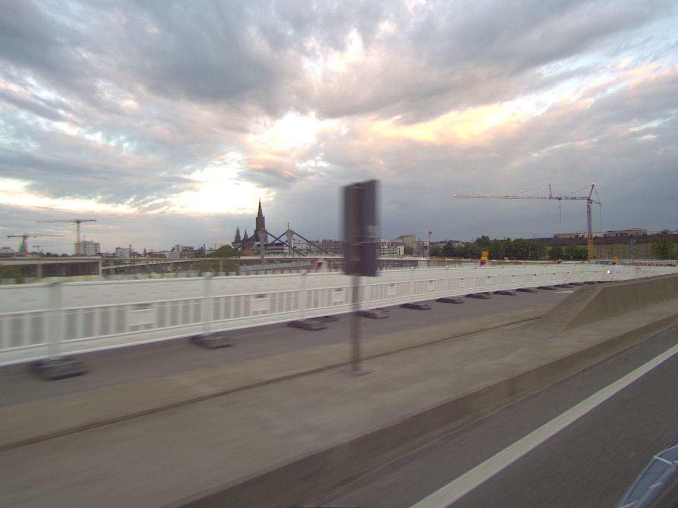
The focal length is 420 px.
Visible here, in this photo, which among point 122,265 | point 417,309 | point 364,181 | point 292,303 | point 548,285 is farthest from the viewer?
point 548,285

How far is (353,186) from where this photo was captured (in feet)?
14.3

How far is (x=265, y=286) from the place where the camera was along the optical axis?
774cm

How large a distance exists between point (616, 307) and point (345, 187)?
6.64 m

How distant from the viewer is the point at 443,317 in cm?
977

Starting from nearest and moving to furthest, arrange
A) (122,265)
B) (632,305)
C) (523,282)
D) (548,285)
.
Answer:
1. (632,305)
2. (122,265)
3. (523,282)
4. (548,285)

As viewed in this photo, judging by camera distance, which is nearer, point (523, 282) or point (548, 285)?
point (523, 282)

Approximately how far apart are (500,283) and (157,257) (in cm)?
1283

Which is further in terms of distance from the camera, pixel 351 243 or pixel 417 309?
pixel 417 309

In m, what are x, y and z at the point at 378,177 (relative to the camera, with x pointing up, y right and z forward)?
(0.72, 0.39, 4.14)

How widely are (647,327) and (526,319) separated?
1.84 m

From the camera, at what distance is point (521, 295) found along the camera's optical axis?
1555cm

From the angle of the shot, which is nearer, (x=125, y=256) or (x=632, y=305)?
(x=632, y=305)

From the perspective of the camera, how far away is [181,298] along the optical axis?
6.46 metres

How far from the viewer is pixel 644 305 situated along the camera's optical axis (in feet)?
30.8

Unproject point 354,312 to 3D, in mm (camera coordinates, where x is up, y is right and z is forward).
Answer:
(-1388, 365, 10458)

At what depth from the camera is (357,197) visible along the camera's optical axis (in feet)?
14.0

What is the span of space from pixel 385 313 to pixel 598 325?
423cm

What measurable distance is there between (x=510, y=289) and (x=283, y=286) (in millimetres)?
13206

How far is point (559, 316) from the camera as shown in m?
7.02

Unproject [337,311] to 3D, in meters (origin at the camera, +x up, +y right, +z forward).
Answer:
(-1.22, -0.04, 9.27)

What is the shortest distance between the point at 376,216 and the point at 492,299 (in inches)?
435

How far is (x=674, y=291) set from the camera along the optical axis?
11.2 m
